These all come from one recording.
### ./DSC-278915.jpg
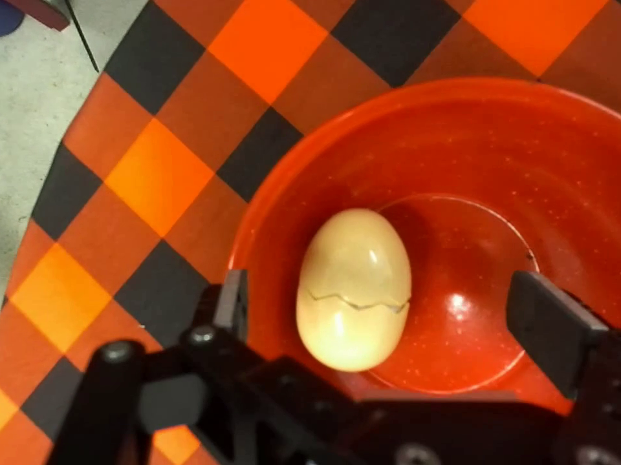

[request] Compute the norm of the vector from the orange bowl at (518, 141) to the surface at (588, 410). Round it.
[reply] 11 cm
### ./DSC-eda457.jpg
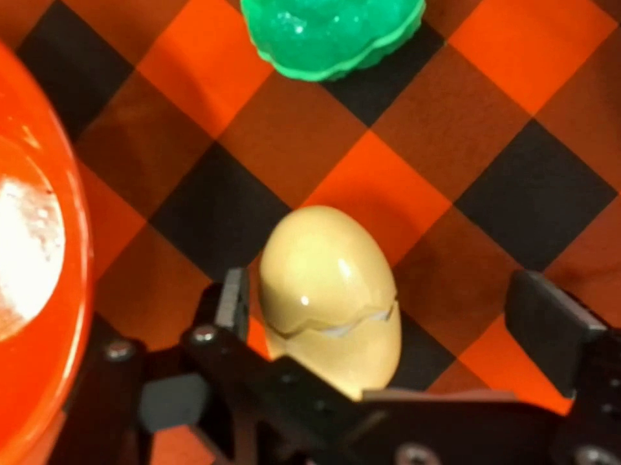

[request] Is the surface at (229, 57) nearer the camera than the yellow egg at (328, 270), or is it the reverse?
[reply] the yellow egg at (328, 270)
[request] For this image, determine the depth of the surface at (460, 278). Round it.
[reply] 17 cm
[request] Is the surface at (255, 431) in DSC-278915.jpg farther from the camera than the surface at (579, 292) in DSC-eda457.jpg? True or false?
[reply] false
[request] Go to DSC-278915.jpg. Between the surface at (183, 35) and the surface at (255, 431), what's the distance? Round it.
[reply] 18 cm
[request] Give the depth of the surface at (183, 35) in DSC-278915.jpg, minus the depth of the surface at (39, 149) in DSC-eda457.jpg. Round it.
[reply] 5 cm
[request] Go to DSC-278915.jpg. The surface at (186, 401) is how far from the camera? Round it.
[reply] 11 cm
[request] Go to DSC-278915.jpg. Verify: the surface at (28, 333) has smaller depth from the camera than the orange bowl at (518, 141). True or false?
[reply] false
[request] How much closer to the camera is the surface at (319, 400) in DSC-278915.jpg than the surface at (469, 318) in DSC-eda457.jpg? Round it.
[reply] 9 cm
